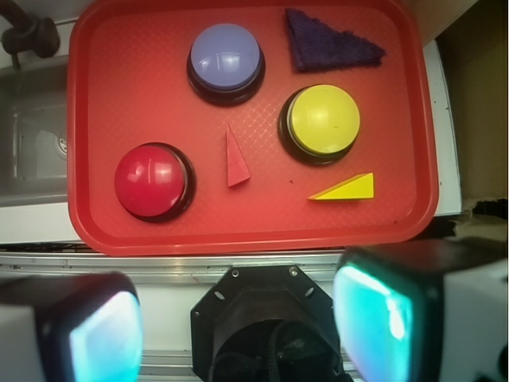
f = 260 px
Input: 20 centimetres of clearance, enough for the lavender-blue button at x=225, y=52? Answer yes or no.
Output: Yes
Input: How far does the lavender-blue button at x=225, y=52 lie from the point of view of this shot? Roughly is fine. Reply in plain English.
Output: The lavender-blue button at x=225, y=52 sits 27 centimetres from the camera.
